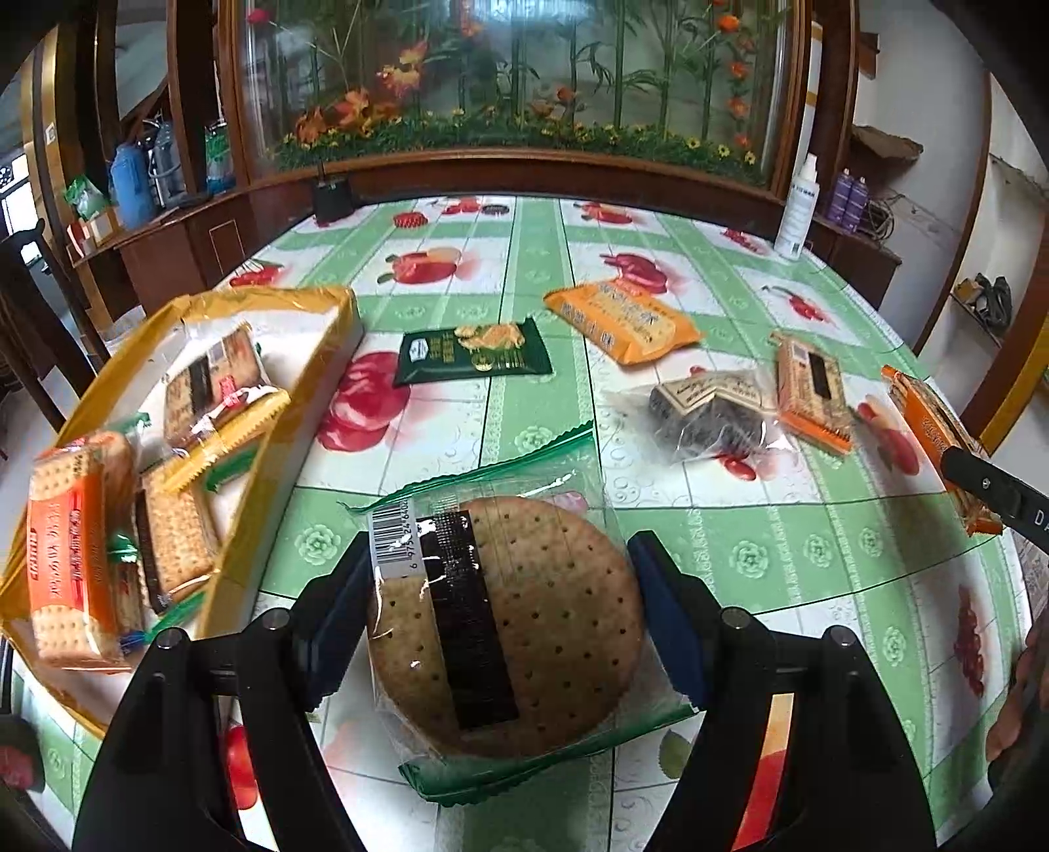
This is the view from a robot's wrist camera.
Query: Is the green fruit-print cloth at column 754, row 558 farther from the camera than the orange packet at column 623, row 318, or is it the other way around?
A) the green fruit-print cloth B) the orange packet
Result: B
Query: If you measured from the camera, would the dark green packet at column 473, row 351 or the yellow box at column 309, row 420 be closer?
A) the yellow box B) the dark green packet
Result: A
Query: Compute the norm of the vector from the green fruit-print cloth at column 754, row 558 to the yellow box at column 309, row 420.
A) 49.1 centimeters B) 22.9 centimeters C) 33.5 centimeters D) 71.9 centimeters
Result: B
